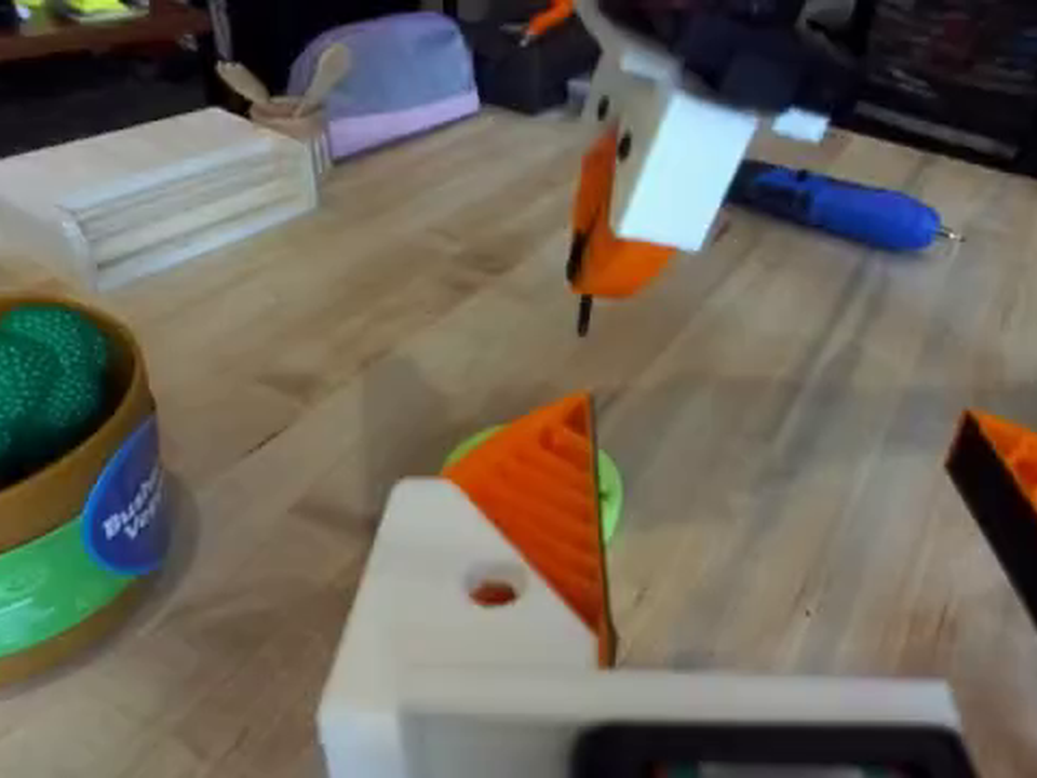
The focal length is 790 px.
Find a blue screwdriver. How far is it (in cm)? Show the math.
Position in the image: (880, 217)
Endpoints: (839, 233), (850, 183)
Apparent size = √((850 - 839)² + (233 - 183)²) = 51 px
True size ≈ 4.3 cm
Depth = focal length · true size / apparent size = 790 · 4.3 / 51 = 66.6 cm
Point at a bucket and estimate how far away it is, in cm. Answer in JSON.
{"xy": [33, 562], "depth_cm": 25.9}
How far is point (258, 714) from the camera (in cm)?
29.5
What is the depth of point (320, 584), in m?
0.34
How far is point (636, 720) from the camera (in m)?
0.08
